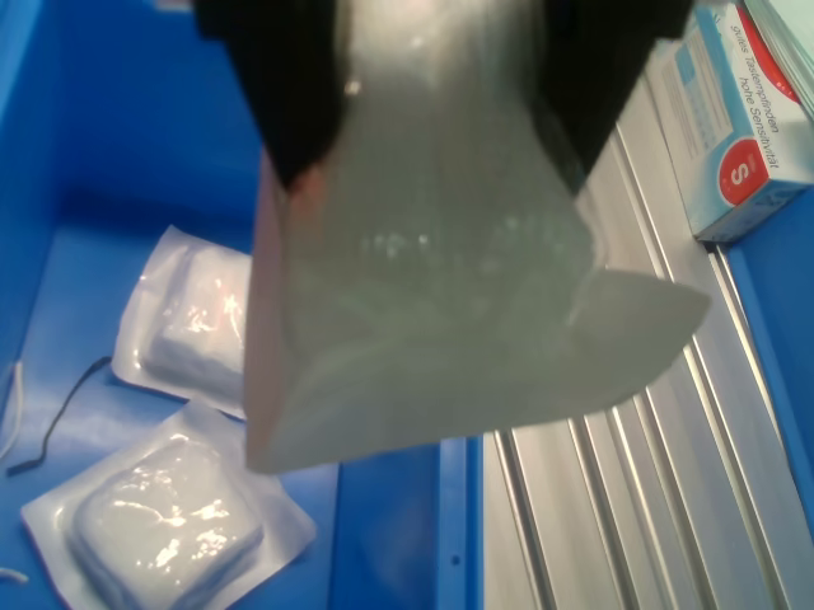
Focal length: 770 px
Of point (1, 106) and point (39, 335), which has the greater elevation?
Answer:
Point (1, 106)
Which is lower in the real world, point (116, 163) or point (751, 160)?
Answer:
Point (116, 163)
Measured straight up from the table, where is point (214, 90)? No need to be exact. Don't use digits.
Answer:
Three inches
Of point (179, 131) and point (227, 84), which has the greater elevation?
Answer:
Point (227, 84)
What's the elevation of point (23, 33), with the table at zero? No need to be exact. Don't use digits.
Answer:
Five inches
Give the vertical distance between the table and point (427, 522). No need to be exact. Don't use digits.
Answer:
Four inches
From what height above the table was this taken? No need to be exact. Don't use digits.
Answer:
Twelve inches
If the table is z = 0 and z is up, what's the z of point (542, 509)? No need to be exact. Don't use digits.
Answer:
Zero inches
